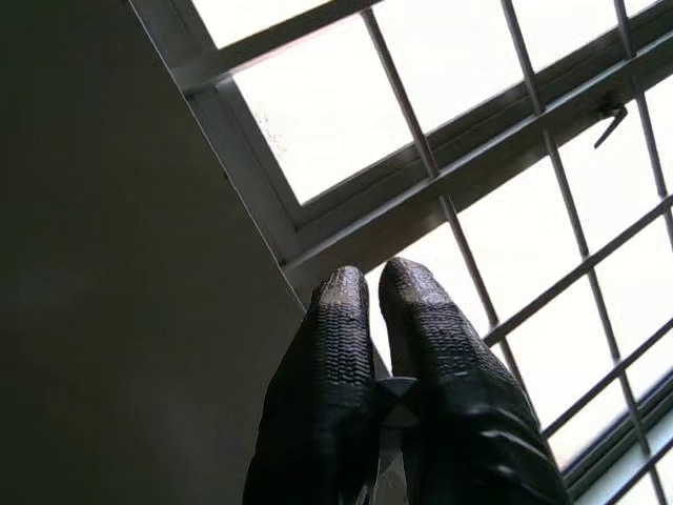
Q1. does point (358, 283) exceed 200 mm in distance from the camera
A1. No

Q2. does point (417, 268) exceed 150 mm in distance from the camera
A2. No

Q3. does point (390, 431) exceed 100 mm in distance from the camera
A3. No

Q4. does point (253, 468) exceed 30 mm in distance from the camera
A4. Yes

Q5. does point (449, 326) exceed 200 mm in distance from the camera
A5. No

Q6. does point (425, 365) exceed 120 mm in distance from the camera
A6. No

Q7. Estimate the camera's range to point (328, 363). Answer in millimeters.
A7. About 64 mm from the camera.

